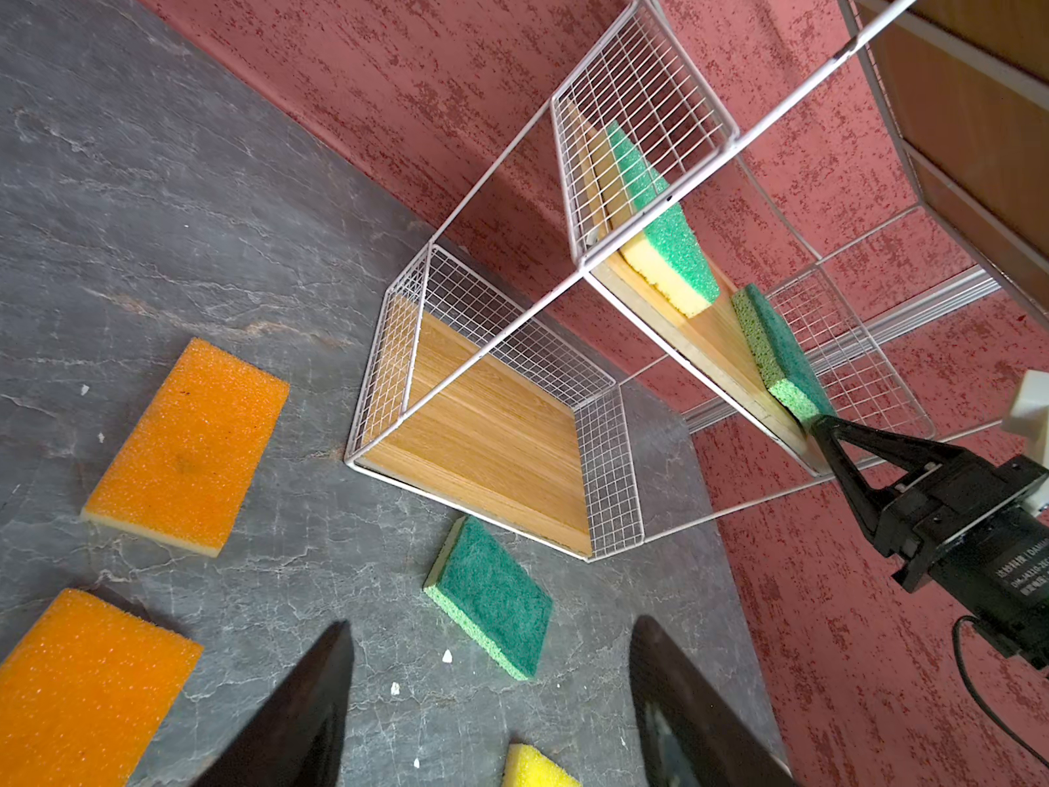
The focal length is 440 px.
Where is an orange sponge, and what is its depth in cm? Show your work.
Location: (170, 490)
Opposite edges: (148, 536), (238, 359)
Size in pixels = √((238 - 148)² + (536 - 359)²) = 199 px
Physical size ≈ 11.5 cm
Depth = focal length · physical size / size in pixels = 440 · 11.5 / 199 = 25.4 cm
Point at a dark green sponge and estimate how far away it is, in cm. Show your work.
Location: (480, 585)
Opposite edges: (442, 547), (541, 646)
Size in pixels = √((541 - 442)² + (646 - 547)²) = 140 px
Physical size ≈ 11.9 cm
Depth = focal length · physical size / size in pixels = 440 · 11.9 / 140 = 37.4 cm
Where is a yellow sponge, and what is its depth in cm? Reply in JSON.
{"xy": [524, 755], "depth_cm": 32.9}
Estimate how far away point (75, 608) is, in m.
0.203
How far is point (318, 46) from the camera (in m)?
0.468
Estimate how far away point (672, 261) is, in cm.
23.6
